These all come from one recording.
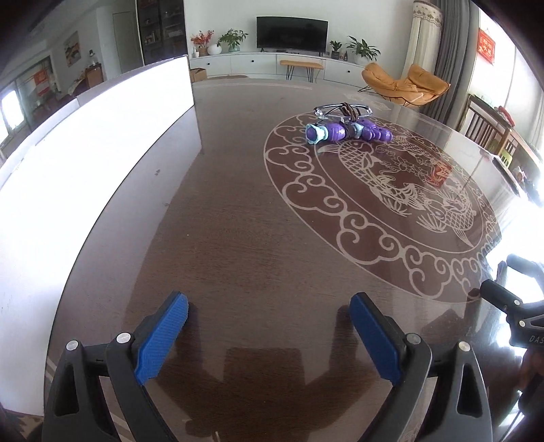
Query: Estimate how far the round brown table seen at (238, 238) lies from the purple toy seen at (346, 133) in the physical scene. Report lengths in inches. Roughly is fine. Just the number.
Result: 9
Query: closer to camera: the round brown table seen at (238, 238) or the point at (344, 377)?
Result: point at (344, 377)
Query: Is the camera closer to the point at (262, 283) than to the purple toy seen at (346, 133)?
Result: Yes
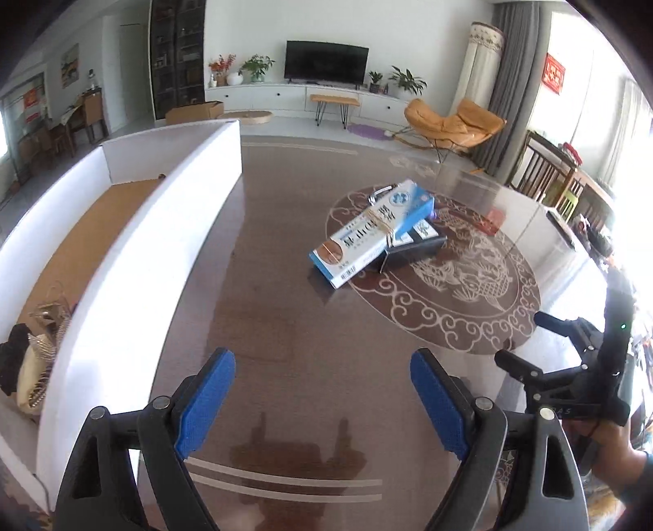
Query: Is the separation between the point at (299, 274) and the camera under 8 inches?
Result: No
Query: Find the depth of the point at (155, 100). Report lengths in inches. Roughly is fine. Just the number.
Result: 102
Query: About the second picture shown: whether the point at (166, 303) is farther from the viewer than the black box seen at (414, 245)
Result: No
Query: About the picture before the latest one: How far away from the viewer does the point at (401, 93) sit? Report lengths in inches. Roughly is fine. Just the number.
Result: 63
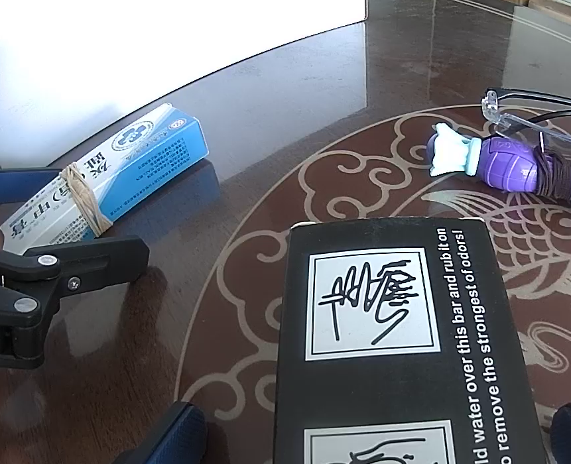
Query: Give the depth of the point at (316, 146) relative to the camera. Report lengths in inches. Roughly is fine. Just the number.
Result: 9
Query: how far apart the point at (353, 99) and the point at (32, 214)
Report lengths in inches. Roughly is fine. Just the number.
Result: 8
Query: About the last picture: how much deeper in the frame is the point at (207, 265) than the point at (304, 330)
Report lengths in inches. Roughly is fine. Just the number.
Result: 3
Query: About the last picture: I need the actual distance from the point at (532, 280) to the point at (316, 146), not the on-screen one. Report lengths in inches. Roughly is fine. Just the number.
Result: 5
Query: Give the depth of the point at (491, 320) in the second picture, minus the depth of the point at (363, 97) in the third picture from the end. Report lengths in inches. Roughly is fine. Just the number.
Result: -6
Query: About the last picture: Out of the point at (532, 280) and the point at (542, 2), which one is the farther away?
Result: point at (542, 2)
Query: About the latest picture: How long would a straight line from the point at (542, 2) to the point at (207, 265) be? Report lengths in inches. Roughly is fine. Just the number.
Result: 131
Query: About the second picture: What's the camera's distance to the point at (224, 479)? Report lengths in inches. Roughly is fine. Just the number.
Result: 6
